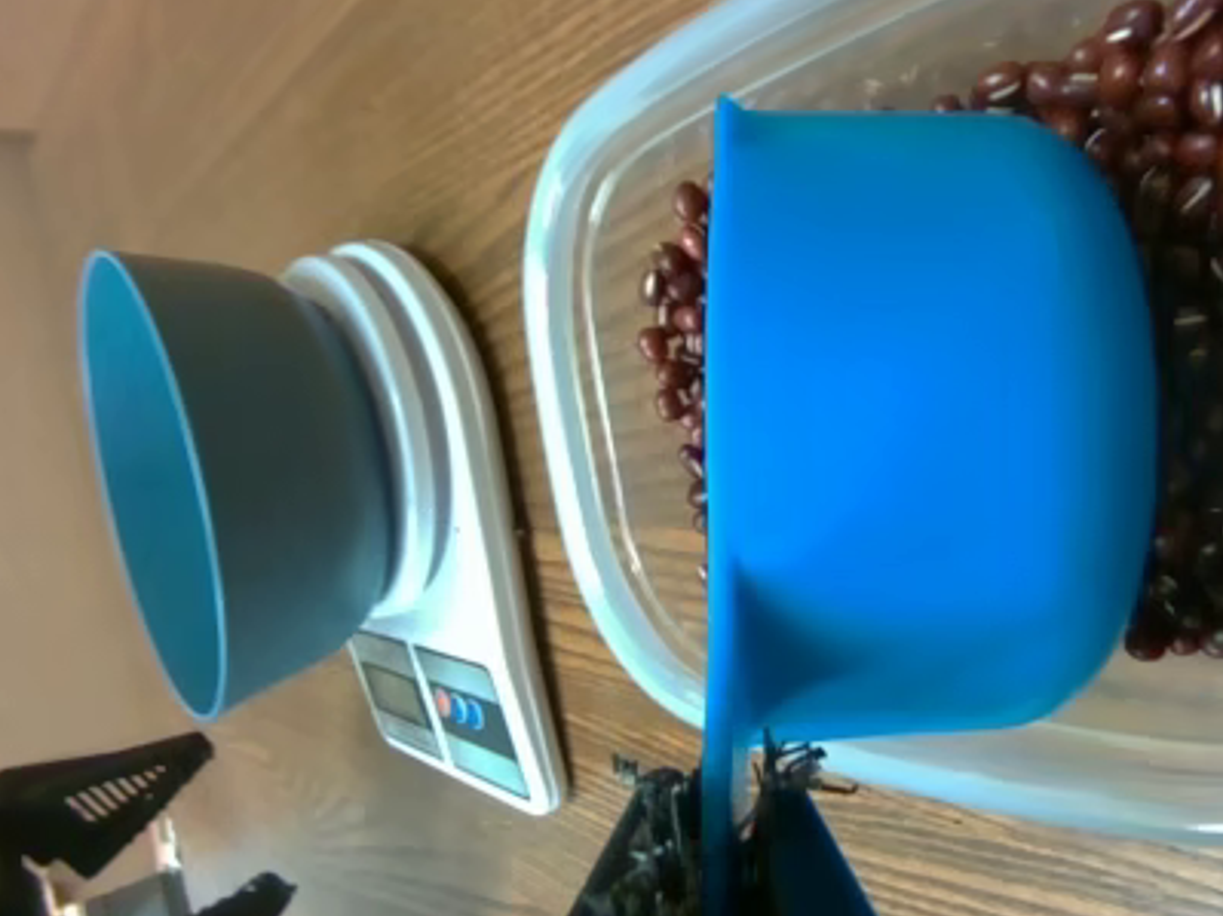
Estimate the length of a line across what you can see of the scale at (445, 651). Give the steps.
Real size: about 21.8 cm
Opposite edges: (368, 242), (471, 784)
Size in the image = sqrt((471 - 368)^2 + (784 - 242)^2) = 552 px
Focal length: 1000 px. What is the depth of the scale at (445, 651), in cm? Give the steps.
Distance = focal length * real size / size in the image = 1000 * 21.8 / 552 = 39.5 cm
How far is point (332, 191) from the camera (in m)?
0.440
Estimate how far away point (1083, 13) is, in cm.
13.6
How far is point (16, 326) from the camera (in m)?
0.989
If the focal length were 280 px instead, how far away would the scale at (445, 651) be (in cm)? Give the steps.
Distance = focal length * real size / size in the image = 280 * 21.8 / 552 = 11.1 cm
